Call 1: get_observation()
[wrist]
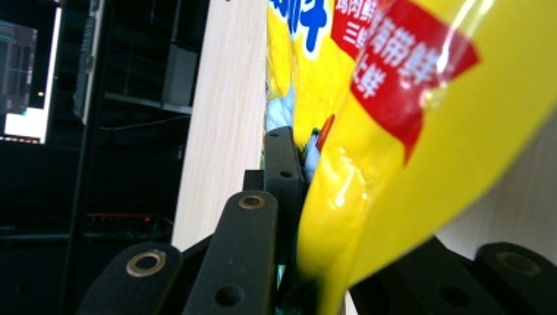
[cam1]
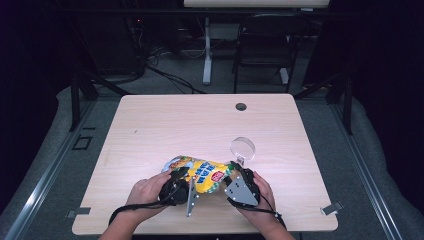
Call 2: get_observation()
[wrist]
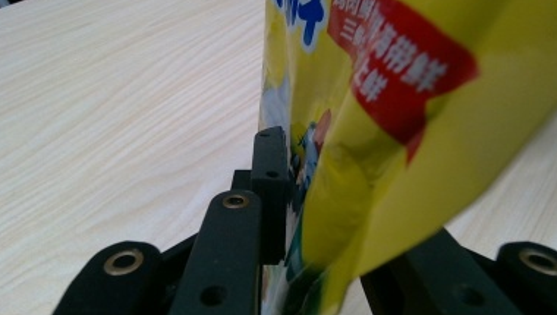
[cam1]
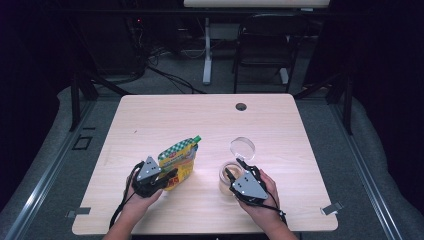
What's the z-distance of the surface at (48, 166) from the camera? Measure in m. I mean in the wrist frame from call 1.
It's 1.58 m away.

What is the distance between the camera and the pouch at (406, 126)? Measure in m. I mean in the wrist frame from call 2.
Its depth is about 0.05 m.

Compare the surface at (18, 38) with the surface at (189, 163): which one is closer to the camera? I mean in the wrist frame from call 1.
The surface at (189, 163), by the look of it.

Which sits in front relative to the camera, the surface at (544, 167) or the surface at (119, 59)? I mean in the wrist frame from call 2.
That's the surface at (544, 167).

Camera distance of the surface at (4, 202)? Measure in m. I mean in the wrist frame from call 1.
Close to 1.77 m.

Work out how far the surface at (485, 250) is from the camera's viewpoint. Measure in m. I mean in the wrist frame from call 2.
Maybe 0.17 m.

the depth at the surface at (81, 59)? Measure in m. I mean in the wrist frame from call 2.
I'd estimate 0.29 m.

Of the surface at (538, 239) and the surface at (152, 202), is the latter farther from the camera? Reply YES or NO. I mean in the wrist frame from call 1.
YES

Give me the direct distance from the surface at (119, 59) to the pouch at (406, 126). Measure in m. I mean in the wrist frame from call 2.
That's roughly 0.30 m.

